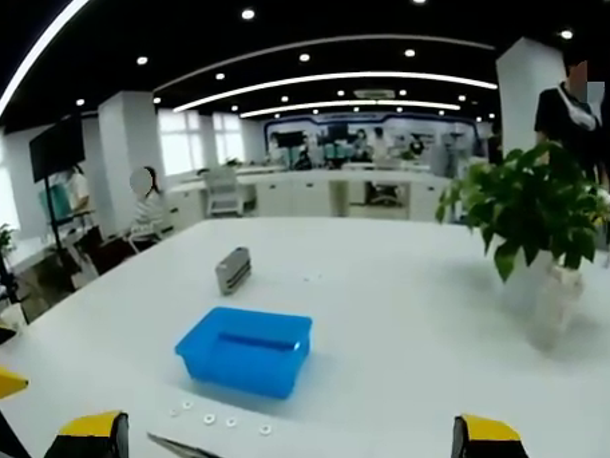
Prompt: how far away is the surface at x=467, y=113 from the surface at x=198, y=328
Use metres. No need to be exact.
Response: 6.4 m

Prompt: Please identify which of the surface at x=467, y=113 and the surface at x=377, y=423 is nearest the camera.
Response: the surface at x=377, y=423

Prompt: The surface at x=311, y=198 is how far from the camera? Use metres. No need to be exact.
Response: 2.9 m

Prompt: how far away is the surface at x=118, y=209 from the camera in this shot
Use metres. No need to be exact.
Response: 3.8 m

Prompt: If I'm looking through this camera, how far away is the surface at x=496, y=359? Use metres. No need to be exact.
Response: 0.3 m

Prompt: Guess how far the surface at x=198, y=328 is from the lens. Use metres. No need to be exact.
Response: 0.4 m

